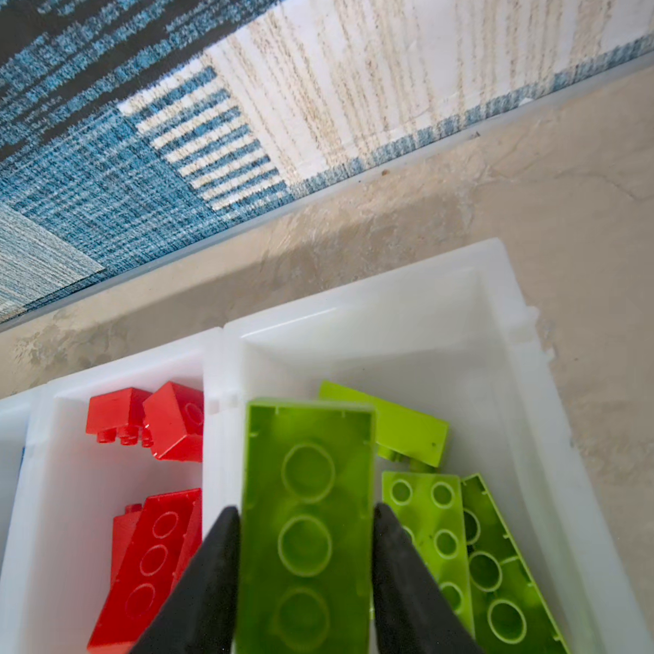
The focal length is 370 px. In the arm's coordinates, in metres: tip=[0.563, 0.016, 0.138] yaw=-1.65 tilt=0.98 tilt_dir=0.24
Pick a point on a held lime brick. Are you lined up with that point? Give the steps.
Held lime brick: pixel (307, 480)
Going straight down, the gripper lands at: (302, 533)
Error right in the picture ≈ 0.007 m
Error up in the picture ≈ 0.011 m
Picture right, in the arm's axes = (cos(yaw), sin(yaw)) = (cos(-1.65), sin(-1.65)) = (-0.079, -0.997)
Picture up, in the arm's axes = (-sin(yaw), cos(yaw)) = (0.997, -0.079)
Move = error right * picture right + error up * picture up = 0.007 * (-0.079, -0.997) + 0.011 * (0.997, -0.079) = (0.010, -0.008) m
Target = tip + move = (0.563, 0.016) + (0.010, -0.008) = (0.573, 0.008) m
Length of the move = sqrt(0.010^2 + (-0.008)^2) = 0.013 m
Lined up (within 0.02 m)? 0.013 < 0.02, so yes
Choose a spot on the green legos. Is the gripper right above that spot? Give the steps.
Green legos: pixel (440, 527)
Going straight down, the gripper lands at: (302, 533)
Error right in the picture ≈ 0.026 m
Error up in the picture ≈ -0.002 m
Picture right, in the arm's axes = (cos(yaw), sin(yaw)) = (cos(-1.65), sin(-1.65)) = (-0.079, -0.997)
Picture up, in the arm's axes = (-sin(yaw), cos(yaw)) = (0.997, -0.079)
Move = error right * picture right + error up * picture up = 0.026 * (-0.079, -0.997) + (-0.002) * (0.997, -0.079) = (-0.004, -0.026) m
Target = tip + move = (0.563, 0.016) + (-0.004, -0.026) = (0.559, -0.010) m
Length of the move = sqrt((-0.004)^2 + (-0.026)^2) = 0.026 m
Lined up (within 0.02 m)? 0.026 >= 0.02, so no
